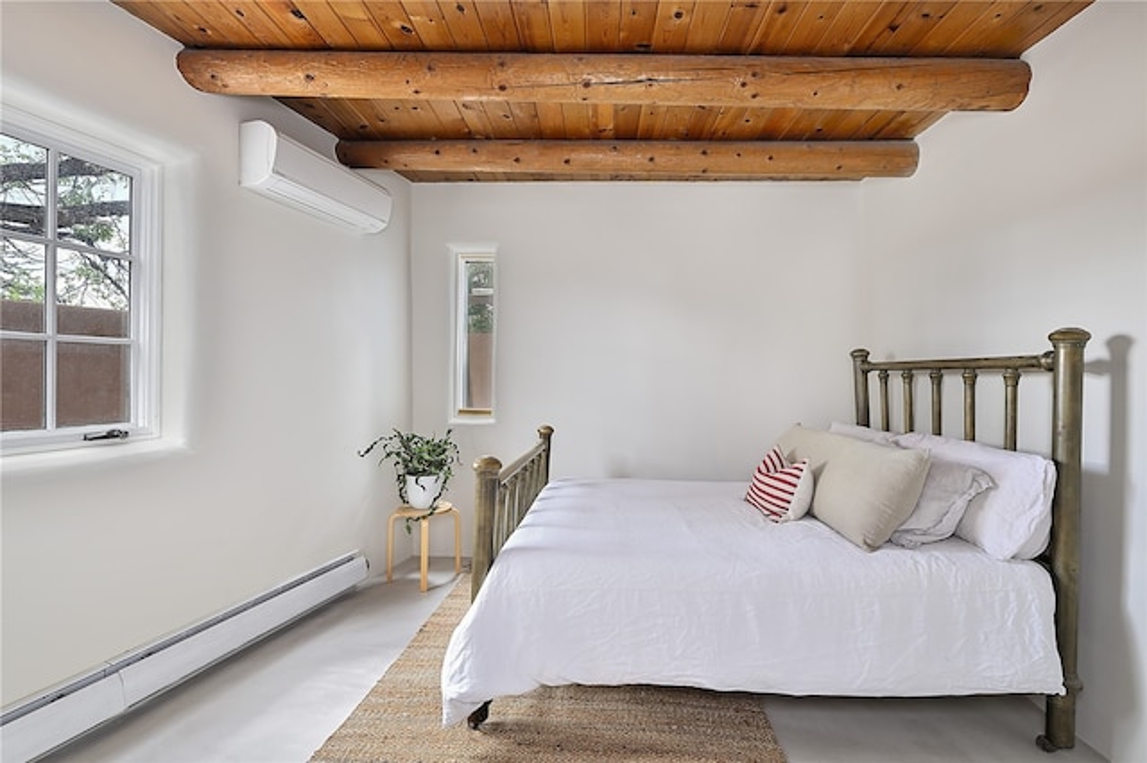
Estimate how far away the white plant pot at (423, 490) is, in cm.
311.7
